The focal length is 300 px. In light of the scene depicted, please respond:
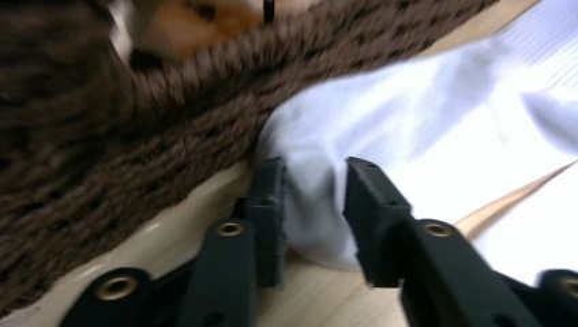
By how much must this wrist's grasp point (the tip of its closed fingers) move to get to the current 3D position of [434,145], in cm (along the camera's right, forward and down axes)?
(5.7, 2.2, -1.6)

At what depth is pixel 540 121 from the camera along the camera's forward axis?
0.152m

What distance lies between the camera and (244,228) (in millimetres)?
69

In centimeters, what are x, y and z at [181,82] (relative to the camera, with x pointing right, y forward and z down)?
(-2.6, 7.0, -1.9)

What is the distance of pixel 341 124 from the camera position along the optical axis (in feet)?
0.388

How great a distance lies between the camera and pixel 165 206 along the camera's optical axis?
11.5 cm

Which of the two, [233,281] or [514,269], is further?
[514,269]

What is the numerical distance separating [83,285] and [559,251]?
189mm

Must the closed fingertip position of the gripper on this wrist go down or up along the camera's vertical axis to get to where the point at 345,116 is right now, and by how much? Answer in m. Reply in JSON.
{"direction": "up", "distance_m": 0.027}

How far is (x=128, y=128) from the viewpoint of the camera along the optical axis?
0.076 meters

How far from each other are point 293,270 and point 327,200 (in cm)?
3.0

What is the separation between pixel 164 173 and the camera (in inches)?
3.91

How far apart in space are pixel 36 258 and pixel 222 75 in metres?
0.079

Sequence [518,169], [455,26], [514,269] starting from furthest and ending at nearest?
[455,26] → [518,169] → [514,269]

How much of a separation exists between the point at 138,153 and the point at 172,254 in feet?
0.148

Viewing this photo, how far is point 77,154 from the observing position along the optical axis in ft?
0.234

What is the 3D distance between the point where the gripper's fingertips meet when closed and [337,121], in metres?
0.026

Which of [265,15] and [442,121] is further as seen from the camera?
[442,121]

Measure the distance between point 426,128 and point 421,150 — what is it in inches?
0.53

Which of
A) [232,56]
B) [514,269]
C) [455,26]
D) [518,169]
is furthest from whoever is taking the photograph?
[455,26]

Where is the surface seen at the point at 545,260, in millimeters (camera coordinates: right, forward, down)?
(107, 122, 40)

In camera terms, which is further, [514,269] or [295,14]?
[514,269]

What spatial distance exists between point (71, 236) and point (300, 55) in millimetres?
95

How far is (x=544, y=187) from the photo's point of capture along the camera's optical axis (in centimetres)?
13.7

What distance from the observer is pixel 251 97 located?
4.02 inches

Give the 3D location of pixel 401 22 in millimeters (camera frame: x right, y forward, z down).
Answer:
(50, 131, -63)

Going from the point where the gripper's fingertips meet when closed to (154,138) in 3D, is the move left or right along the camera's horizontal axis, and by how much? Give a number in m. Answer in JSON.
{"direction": "left", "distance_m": 0.049}
